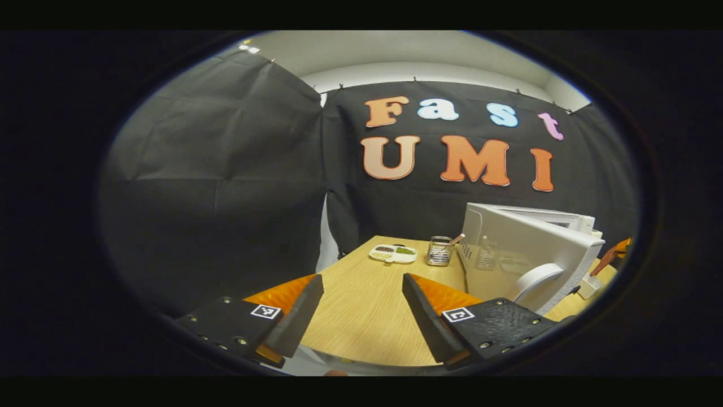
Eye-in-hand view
camera range to the wooden worktop at (x=366, y=305): 33.6 centimetres
pixel (x=237, y=241) range from camera: 57.7 centimetres
pixel (x=311, y=258) range from camera: 107.0 centimetres
camera depth of pixel (x=364, y=224): 111.2 centimetres
pixel (x=299, y=100) camera depth: 93.8 centimetres
